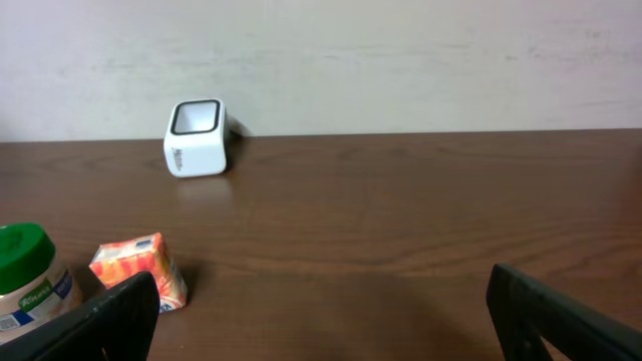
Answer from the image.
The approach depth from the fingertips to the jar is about 13 centimeters.
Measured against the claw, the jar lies left.
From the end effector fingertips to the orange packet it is 22 centimeters.
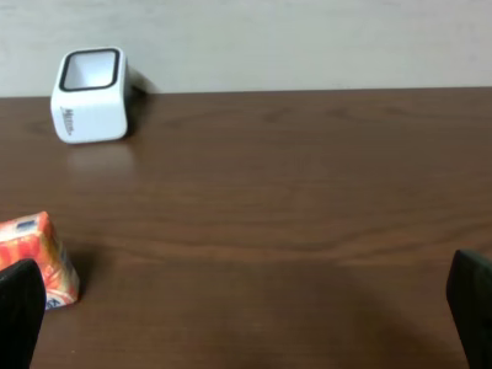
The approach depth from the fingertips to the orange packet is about 13 centimeters.
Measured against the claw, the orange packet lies left.
